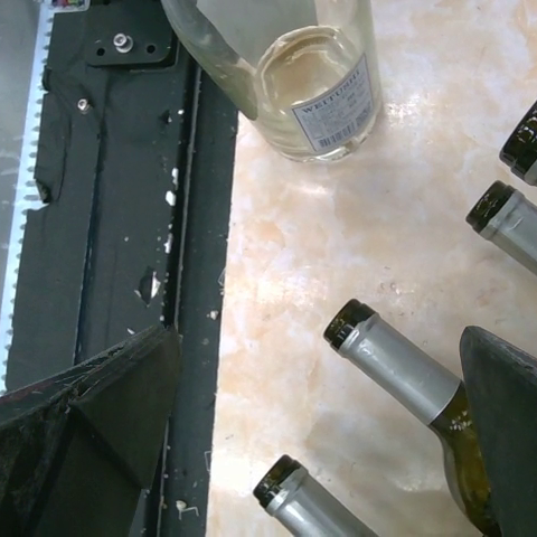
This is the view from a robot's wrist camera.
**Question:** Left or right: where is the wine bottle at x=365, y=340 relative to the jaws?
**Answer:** Right.

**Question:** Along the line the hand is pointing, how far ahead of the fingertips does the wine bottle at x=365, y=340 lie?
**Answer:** ~0.048 m.

